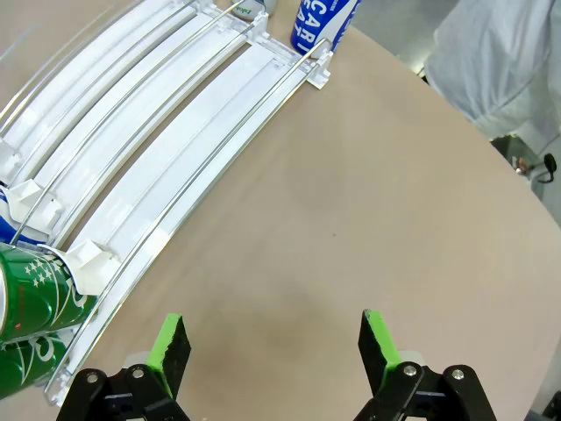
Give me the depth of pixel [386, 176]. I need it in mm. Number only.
288
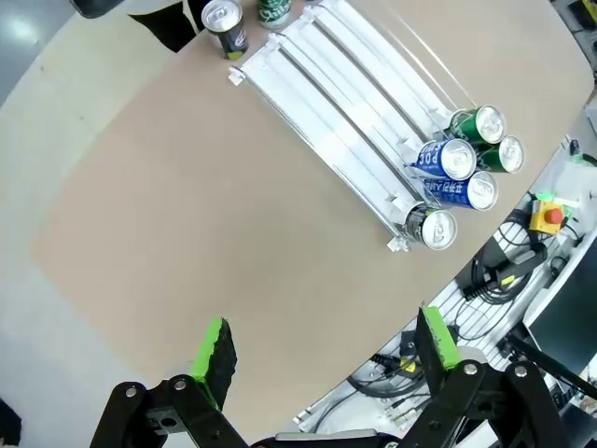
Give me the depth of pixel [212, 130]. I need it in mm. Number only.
485
